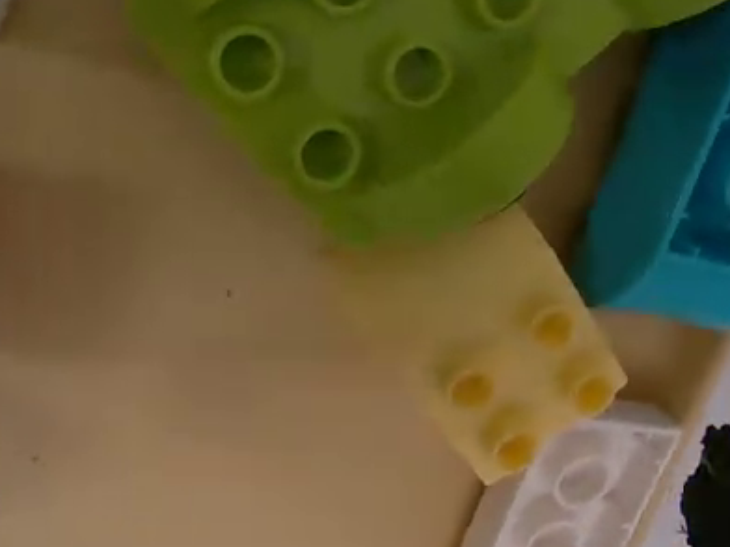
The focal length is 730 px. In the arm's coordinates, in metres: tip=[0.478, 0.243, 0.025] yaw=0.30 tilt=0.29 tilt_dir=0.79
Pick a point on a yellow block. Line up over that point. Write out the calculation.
Yellow block: at (498, 363)
Spot straight below the gripper: (272, 345)
Error right in the picture ~ 0.033 m
Error up in the picture ~ 0.003 m
Picture right, in the arm's axes = (cos(yaw), sin(yaw)) = (cos(0.30), sin(0.30)) = (0.955, 0.296)
Picture up, in the arm's axes = (-sin(yaw), cos(yaw)) = (-0.296, 0.955)
Move = error right * picture right + error up * picture up = 0.033 * (0.955, 0.296) + 0.003 * (-0.296, 0.955) = (0.031, 0.013) m
Goal = tip + move = (0.478, 0.243) + (0.031, 0.013) = (0.509, 0.256) m
Length of the move = sqrt(0.031**2 + 0.013**2) = 0.034 m
Lined up before the move (within 0.02 m)? 0.034 >= 0.02, so no
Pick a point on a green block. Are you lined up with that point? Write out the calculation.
Green block: at (432, 2)
Spot straight below the gripper: (272, 345)
Error right in the picture ~ 0.019 m
Error up in the picture ~ 0.060 m
Picture right, in the arm's axes = (cos(yaw), sin(yaw)) = (cos(0.30), sin(0.30)) = (0.955, 0.296)
Picture up, in the arm's axes = (-sin(yaw), cos(yaw)) = (-0.296, 0.955)
Move = error right * picture right + error up * picture up = 0.019 * (0.955, 0.296) + 0.060 * (-0.296, 0.955) = (0.000, 0.063) m
Goal = tip + move = (0.478, 0.243) + (0.000, 0.063) = (0.478, 0.306) m
Length of the move = sqrt(0.000**2 + 0.063**2) = 0.063 m
Lined up (within 0.02 m)? 0.063 >= 0.02, so no
